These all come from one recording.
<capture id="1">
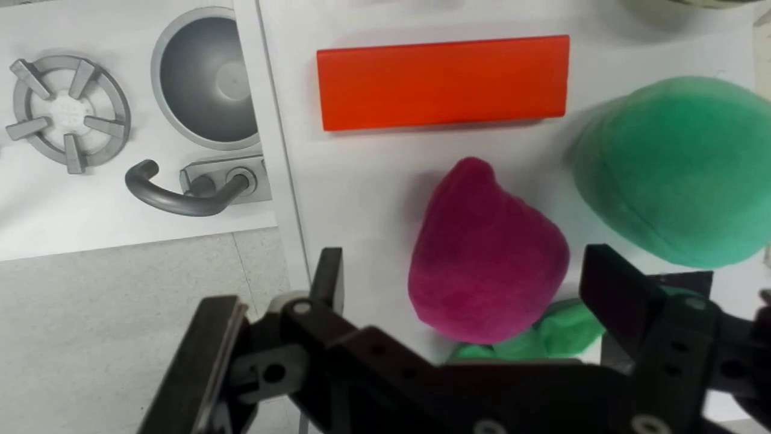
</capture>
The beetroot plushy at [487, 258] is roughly 55 mm across.
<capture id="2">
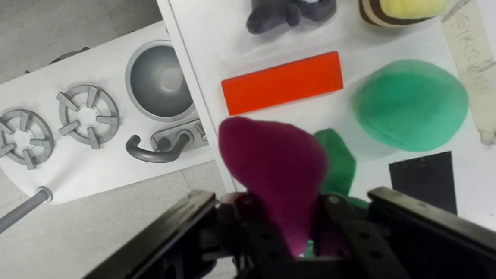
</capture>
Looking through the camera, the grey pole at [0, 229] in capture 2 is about 618 mm away.
